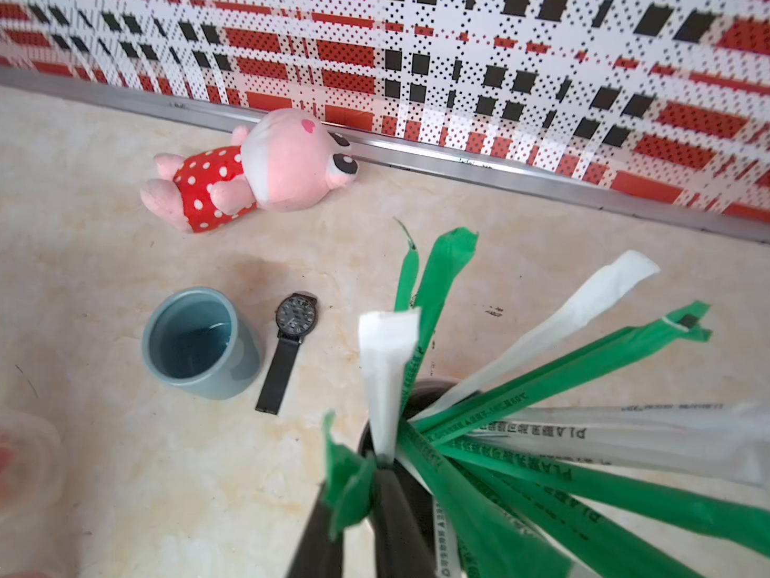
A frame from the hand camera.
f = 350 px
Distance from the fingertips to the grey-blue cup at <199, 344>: 11 inches.
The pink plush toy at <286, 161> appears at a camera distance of 13 inches.
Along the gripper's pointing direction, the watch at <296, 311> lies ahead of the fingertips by 10 inches.
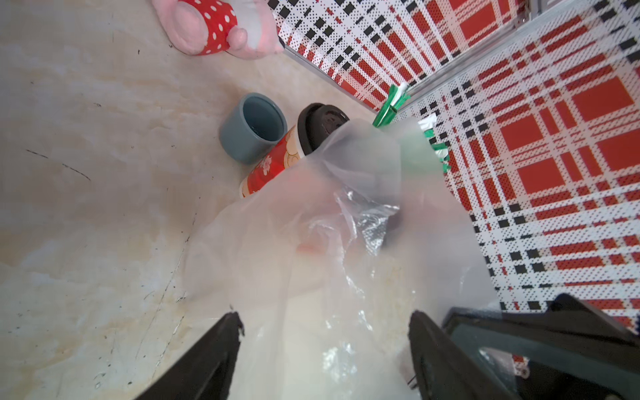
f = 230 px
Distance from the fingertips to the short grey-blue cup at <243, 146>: 11 inches.
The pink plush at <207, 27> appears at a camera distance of 12 inches.
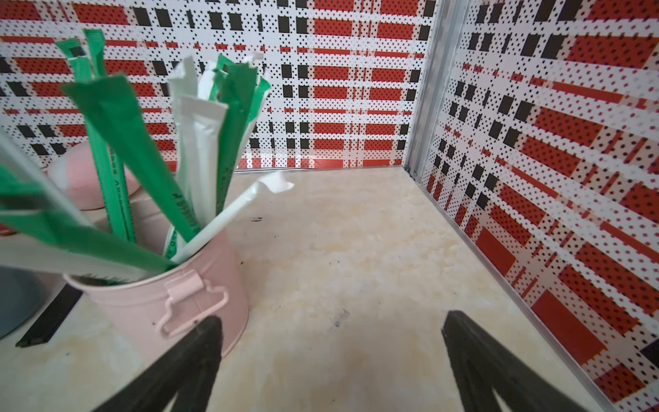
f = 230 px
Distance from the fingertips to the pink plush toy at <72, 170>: 16 inches.
